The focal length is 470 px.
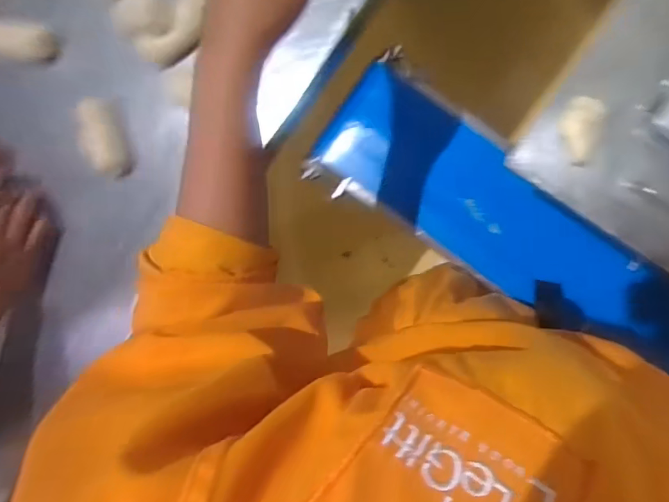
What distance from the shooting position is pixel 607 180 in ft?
1.324

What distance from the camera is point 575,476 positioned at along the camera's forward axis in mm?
177

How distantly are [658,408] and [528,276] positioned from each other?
0.663 metres

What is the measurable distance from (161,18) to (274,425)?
500 millimetres

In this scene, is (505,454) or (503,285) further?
(503,285)

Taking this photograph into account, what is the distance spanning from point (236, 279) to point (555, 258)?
0.698 m

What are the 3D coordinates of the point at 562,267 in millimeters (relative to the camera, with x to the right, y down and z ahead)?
(438, 32, 843)

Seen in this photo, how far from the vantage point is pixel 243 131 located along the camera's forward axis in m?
0.310

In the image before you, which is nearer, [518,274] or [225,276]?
[225,276]

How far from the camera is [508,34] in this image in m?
1.285

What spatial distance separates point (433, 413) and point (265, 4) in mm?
257

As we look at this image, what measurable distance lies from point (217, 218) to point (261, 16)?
0.430 feet

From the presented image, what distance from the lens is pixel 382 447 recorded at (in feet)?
0.600

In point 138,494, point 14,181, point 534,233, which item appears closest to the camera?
point 138,494

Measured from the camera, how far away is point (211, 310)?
0.342m

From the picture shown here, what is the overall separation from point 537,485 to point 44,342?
0.695 m

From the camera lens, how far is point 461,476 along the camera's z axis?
0.177 metres

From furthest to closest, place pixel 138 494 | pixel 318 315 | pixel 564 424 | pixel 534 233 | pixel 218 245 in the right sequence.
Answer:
1. pixel 534 233
2. pixel 318 315
3. pixel 218 245
4. pixel 564 424
5. pixel 138 494

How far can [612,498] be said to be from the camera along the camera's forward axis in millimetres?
173

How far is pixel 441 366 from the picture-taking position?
0.222 meters

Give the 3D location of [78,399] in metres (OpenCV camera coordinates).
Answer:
(-0.131, 0.078, 0.281)

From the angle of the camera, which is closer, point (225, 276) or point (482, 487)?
point (482, 487)

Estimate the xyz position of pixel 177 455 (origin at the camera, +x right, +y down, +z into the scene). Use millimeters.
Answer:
(-54, 72, 184)
